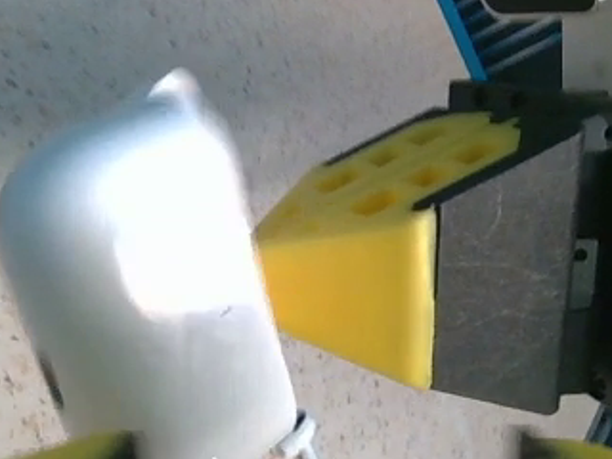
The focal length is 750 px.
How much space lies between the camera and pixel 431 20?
658mm

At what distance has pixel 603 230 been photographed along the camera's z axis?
0.161m

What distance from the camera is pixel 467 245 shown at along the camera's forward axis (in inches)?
5.37

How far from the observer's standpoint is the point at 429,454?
1.387 feet

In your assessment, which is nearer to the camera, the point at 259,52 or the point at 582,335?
the point at 582,335

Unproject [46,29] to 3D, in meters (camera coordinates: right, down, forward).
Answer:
(-0.109, -0.084, 0.311)

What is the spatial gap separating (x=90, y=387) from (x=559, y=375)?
94mm

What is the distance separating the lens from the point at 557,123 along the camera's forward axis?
148 mm

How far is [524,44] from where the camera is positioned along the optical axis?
0.719 meters

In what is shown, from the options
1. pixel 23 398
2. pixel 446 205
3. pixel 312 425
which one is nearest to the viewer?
pixel 446 205

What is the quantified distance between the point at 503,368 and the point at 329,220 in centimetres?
4.5

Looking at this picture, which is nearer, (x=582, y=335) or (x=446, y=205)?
(x=446, y=205)

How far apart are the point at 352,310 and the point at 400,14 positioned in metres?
0.511

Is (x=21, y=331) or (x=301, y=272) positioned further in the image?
(x=21, y=331)

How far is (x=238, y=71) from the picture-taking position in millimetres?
406

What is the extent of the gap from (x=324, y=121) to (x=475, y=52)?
0.347 meters

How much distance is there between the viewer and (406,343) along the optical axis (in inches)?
5.40

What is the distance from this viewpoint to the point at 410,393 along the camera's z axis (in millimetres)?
430

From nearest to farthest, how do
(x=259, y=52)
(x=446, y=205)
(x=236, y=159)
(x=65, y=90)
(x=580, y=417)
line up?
(x=446, y=205), (x=65, y=90), (x=236, y=159), (x=259, y=52), (x=580, y=417)

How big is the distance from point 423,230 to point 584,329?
0.174 feet

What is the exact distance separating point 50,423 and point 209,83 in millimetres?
194

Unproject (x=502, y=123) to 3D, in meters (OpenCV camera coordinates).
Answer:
(0.043, -0.023, 0.160)

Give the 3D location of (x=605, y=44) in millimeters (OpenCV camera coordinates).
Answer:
(73, -45, 177)
